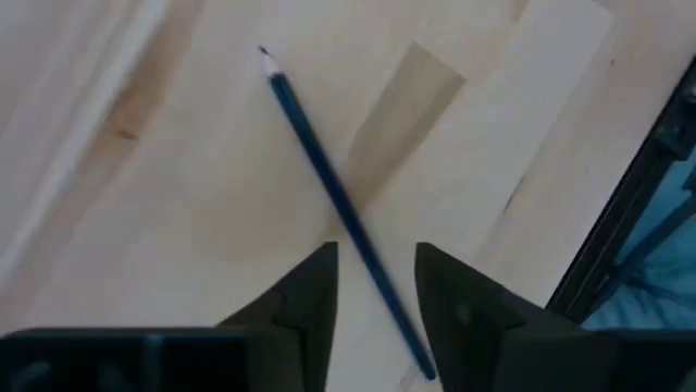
Question: Locate the dark blue pencil and estimate the distance from the camera (centimeters).
Answer: (315, 163), 15.7 cm

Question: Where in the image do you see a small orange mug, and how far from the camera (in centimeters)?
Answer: No small orange mug in view, so I can't say.

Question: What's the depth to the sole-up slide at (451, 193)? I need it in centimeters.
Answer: I don't see the sole-up slide anywhere in the frame.

